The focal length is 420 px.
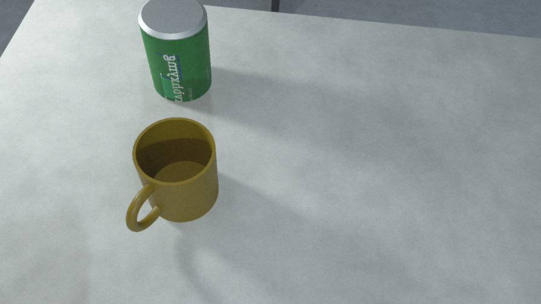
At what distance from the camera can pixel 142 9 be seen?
1.475 ft

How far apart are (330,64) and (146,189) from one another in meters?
0.322

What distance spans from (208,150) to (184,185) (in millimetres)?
67

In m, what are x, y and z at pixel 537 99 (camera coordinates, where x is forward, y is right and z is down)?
(0.568, 0.364, -0.071)

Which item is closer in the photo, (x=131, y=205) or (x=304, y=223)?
(x=131, y=205)

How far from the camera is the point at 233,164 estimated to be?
479 mm

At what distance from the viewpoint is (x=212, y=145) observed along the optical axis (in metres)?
0.395

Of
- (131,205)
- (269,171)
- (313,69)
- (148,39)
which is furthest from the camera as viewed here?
(313,69)

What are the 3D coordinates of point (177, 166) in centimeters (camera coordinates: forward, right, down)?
(46.8, -10.5, 1.7)

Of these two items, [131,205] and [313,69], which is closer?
[131,205]

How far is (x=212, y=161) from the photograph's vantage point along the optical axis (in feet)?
1.263

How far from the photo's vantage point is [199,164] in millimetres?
471

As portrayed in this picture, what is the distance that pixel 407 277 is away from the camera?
42.0 cm

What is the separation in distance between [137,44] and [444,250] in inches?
18.29

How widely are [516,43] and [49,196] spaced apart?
0.669 meters

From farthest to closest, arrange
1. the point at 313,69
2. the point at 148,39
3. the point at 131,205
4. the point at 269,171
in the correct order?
the point at 313,69 > the point at 269,171 > the point at 148,39 > the point at 131,205

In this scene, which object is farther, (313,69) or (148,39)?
(313,69)

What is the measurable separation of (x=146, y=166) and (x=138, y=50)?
0.215 m

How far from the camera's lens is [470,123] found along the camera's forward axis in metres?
0.537

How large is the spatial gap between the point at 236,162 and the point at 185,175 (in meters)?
0.059

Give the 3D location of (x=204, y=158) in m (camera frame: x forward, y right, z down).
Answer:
(0.454, -0.071, 0.008)

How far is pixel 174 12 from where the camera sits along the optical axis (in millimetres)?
451

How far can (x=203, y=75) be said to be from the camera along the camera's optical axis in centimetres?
50.1
